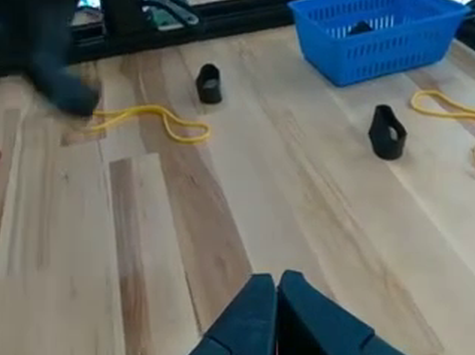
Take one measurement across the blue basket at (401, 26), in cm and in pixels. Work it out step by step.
True span ≈ 16.4 cm
Edge pixels: (301, 47), (466, 12)
Apparent span = √((466 - 301)² + (47 - 12)²) = 169 px
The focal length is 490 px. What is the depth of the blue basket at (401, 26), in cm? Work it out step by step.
Depth = focal length · true span / apparent span = 490 · 16.4 / 169 = 47.6 cm
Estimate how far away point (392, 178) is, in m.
0.383
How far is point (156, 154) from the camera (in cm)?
43.4
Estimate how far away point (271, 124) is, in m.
0.454
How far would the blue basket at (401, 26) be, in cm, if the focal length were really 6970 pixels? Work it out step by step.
Depth = focal length · true span / apparent span = 6970 · 16.4 / 169 = 676.4 cm
